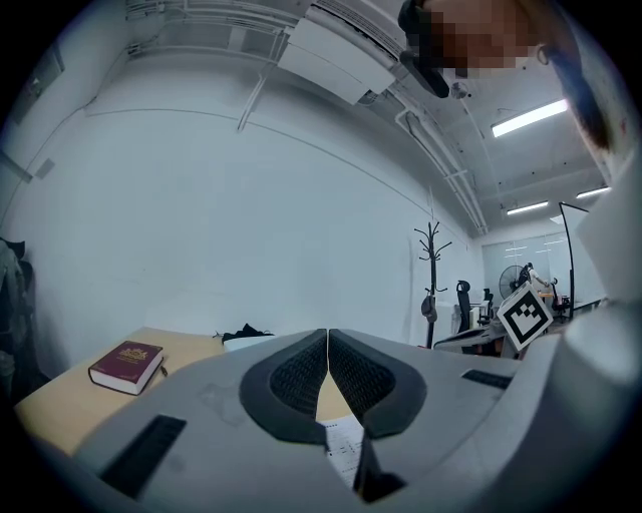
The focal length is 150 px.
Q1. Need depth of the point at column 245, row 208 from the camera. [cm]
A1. 75.3 centimeters

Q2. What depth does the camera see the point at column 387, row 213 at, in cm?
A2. 134.8 centimeters

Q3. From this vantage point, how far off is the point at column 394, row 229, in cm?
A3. 136.9 centimeters

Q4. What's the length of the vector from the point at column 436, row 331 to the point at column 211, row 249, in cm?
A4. 218.3 centimeters

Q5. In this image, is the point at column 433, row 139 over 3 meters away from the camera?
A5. nope

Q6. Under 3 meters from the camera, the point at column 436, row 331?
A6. yep

